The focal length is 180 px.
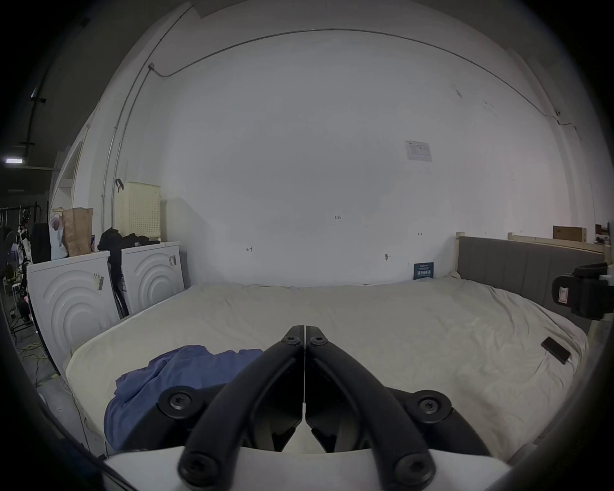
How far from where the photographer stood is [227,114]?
1200 millimetres

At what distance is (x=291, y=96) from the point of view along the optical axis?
1.140m

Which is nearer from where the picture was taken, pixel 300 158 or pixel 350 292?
pixel 350 292

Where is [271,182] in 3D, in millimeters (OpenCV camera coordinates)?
(-258, -459, 1230)

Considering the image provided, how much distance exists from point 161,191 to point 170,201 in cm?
19.4

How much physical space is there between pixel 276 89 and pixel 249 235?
1.265 metres

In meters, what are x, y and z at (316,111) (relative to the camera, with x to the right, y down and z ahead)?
(0.072, -1.026, 1.141)

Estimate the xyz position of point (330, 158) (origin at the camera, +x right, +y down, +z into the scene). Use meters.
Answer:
(0.160, -0.614, 1.174)

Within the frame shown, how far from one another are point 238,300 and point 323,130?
1267 mm

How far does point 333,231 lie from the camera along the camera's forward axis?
47.96 inches

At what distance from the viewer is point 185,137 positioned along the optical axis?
4.125 feet

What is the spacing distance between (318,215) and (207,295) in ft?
2.905

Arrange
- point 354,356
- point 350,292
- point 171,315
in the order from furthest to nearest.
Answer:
point 350,292, point 171,315, point 354,356

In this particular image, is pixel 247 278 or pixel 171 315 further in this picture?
pixel 247 278

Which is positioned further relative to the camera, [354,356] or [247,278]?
[247,278]

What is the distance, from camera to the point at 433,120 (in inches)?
41.07

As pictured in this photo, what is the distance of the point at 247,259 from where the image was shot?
4.249 feet

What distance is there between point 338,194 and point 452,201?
92.9 cm

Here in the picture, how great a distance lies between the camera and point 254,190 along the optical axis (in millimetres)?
1247

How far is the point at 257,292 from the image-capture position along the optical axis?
1.063m

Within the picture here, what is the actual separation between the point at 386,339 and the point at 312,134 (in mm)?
1319

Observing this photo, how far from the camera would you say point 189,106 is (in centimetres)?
121.9

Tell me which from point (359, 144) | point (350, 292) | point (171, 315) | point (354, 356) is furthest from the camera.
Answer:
point (359, 144)
